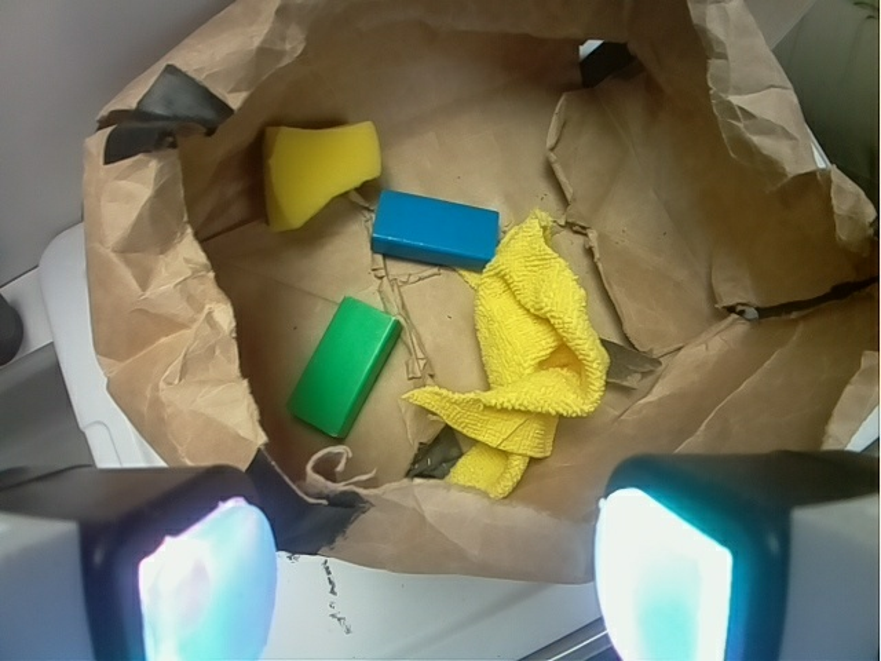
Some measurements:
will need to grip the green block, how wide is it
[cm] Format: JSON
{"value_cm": 3.2}

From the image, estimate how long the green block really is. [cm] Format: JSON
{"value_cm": 6.2}

